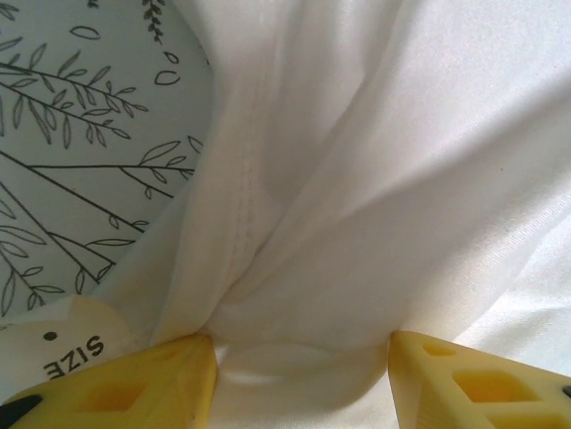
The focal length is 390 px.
Q1. Is the white cloth at 368,167 less than 38 millimetres away from where the picture was taken?
A1. No

Q2. What depth would a depth sensor at the camera report for point 279,201?
A2. About 91 millimetres

Q3. How much distance lies between point 192,44 and the white cloth at 368,167, point to point?
A3. About 49 millimetres

Q4. How far apart, point to point, are point 448,187 and point 425,410?
A4. About 54 millimetres

Q5. distance point 522,207 and point 279,404
A5. About 82 millimetres

Q6. depth from camera for point 339,82
A6. About 89 millimetres

Q7. i need the depth for point 425,410
A7. About 70 millimetres

